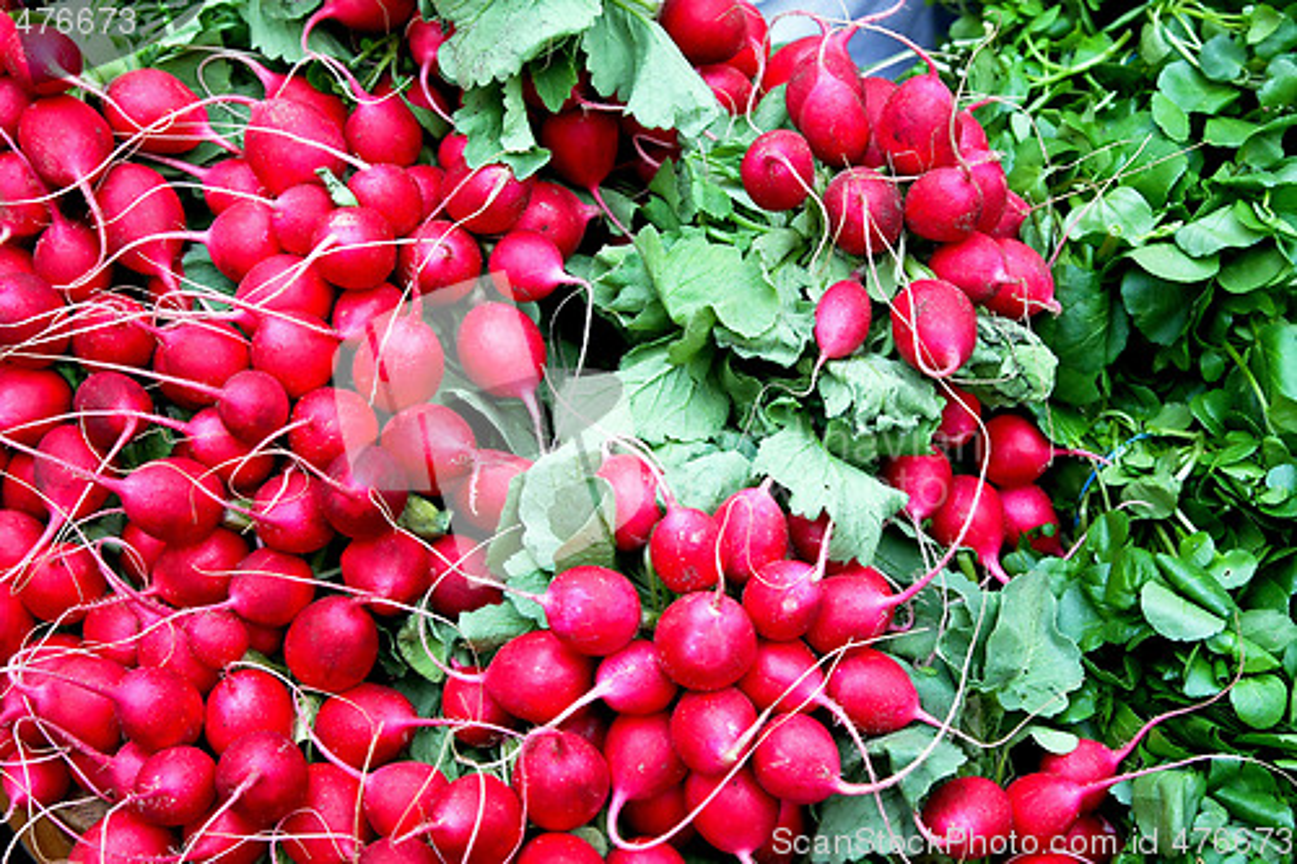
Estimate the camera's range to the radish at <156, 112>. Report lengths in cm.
~39.0 cm
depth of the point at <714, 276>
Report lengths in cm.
~36.6 cm
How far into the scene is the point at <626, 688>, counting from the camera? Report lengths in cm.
~32.3 cm
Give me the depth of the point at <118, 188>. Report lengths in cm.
~38.3 cm
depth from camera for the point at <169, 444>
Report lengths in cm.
~37.4 cm
